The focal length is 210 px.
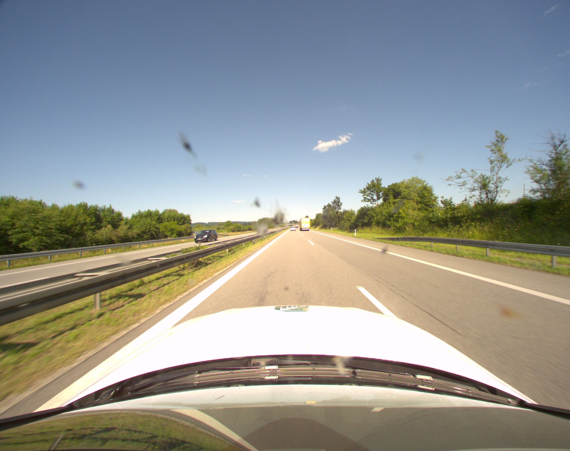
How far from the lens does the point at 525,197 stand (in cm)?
1286

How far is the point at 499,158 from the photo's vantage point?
14.1 metres

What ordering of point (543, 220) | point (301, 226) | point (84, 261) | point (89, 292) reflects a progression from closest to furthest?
1. point (89, 292)
2. point (543, 220)
3. point (84, 261)
4. point (301, 226)

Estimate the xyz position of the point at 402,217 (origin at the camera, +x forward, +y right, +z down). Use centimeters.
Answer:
(2459, 1315, -75)

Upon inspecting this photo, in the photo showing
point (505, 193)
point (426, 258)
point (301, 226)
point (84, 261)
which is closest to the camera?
point (426, 258)

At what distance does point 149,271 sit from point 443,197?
21.0 metres

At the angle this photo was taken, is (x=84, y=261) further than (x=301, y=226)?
No

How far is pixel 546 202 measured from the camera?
1050cm

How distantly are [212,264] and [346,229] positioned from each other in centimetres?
4268

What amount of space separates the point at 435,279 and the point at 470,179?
45.5 ft

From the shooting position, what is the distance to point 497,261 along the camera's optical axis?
8.28 meters

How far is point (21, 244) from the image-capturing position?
64.7ft

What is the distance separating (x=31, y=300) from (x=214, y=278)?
3841 mm

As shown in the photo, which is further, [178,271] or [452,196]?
[452,196]

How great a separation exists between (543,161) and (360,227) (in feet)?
89.6

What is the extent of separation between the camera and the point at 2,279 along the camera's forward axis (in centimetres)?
846

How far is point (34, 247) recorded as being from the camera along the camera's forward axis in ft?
65.4

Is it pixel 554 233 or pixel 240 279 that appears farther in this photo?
pixel 554 233

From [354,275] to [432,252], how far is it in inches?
300

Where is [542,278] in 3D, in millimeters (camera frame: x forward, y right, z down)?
(5865, 6981, 1475)

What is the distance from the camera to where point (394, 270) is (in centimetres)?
709

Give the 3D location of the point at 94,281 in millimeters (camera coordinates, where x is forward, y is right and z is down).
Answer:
(3592, -3283, 945)

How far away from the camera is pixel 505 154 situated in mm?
13672
